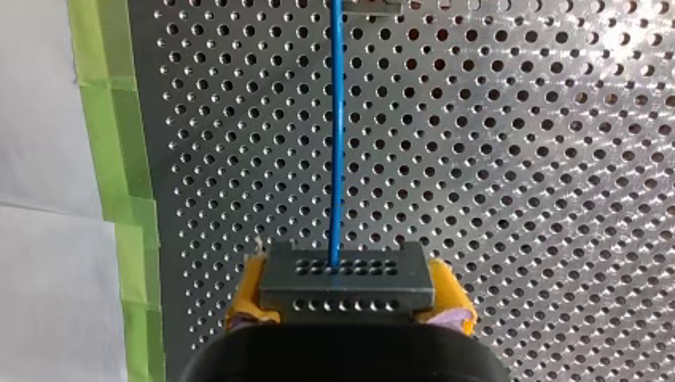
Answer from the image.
Find the distance between the perforated table at (516, 159) and the camera. Give it in centimetres. 36.2 centimeters
Answer this for the image: pixel (16, 350) closer to the camera than pixel (239, 81)? No
Is pixel (400, 18) more in the foreground than pixel (553, 331)? Yes
